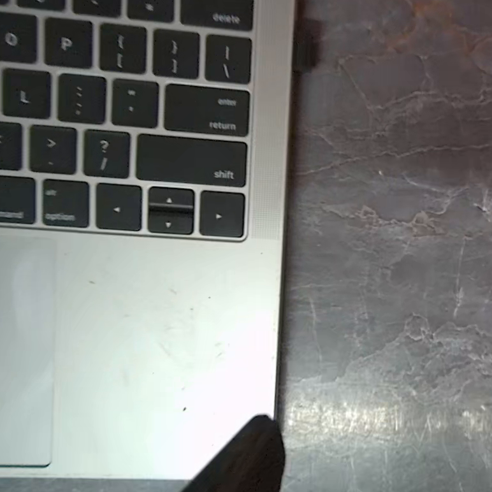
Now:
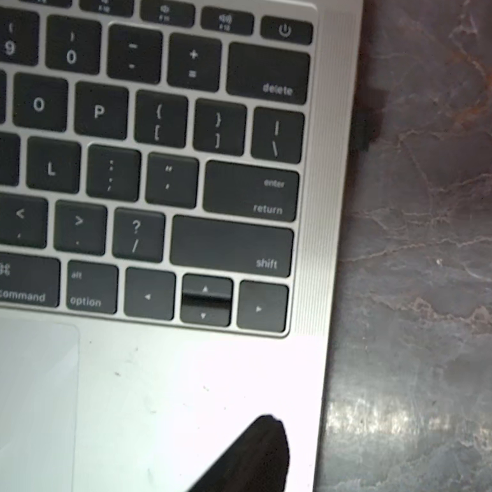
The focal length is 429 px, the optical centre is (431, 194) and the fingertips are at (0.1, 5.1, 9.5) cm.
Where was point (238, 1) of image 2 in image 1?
out of view
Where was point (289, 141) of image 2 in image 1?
[238, 64]
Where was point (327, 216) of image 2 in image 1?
[276, 129]
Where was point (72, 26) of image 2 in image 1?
out of view
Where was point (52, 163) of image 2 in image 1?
[25, 92]
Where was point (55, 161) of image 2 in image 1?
[28, 90]
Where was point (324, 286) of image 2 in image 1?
[277, 193]
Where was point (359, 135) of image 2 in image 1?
[301, 59]
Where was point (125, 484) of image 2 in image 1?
[102, 385]
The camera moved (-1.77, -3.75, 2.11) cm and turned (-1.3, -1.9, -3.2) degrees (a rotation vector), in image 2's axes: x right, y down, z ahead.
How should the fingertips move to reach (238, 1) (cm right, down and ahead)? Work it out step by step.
Same point in image 1: out of view, so can't triangulate
Depth ≈ 14.0 cm
Right of the camera ≈ -6.3 cm
Down from the camera ≈ -5.9 cm
From the fingertips = (right, down, depth) - fingertips = (-6.3, -5.9, 14.0) - (0.1, 5.1, 9.5) = (-6.4, -11.0, 4.5) cm
Would the fingertips close on that exact spot? no
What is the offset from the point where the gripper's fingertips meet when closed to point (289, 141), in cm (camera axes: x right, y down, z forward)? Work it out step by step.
Same point in image 1: (238, 64)
Lens distortion: small, but non-square pixels can throw off triangulation
Depth ≈ 14.5 cm
Right of the camera = (x - centre x) × depth / focal length = (289 - 431) × 14.5 / 429 = -4.8 cm
Down from the camera = (y - centre y) × depth / focal length = (141 - 194) × 14.5 / 429 = -1.8 cm
From the fingertips = (right, down, depth) - fingertips = (-4.8, -1.8, 14.5) - (0.1, 5.1, 9.5) = (-4.9, -6.9, 5.0) cm
Would the fingertips close on that exact spot? no
